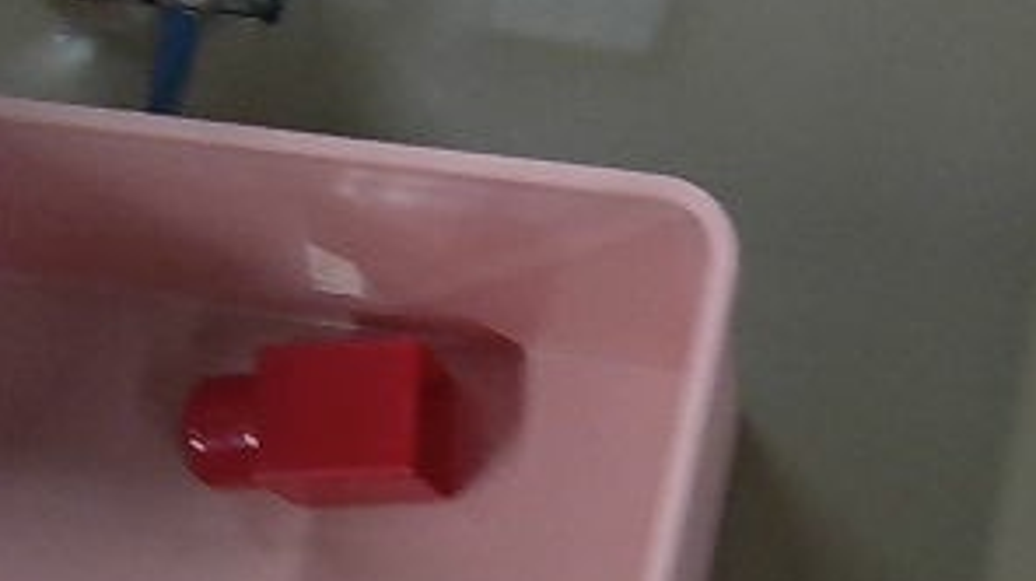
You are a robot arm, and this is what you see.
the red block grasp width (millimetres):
37
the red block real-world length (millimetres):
63
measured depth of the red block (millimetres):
355
